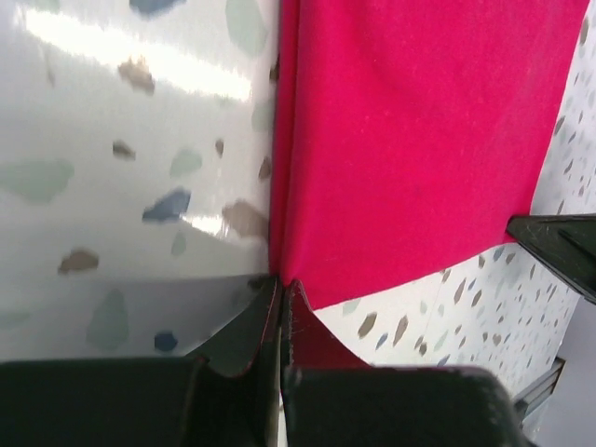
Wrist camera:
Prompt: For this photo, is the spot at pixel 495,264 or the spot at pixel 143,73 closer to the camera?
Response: The spot at pixel 143,73.

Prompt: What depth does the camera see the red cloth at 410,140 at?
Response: 0.169 metres.

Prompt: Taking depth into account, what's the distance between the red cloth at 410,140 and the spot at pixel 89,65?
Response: 0.130 metres.

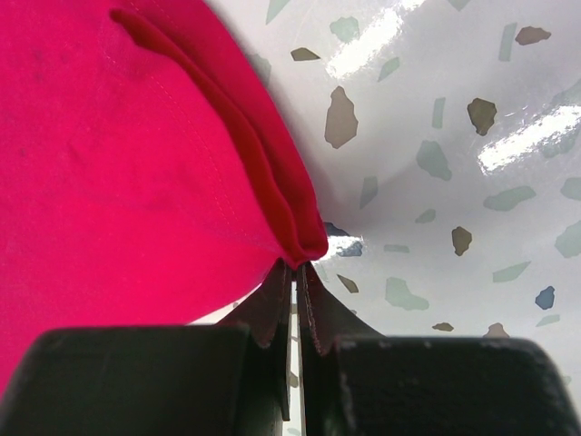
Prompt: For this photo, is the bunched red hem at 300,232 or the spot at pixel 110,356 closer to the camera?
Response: The spot at pixel 110,356.

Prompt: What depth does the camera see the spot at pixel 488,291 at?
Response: 0.149 metres.

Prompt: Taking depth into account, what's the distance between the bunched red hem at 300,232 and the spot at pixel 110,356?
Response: 0.123 metres.

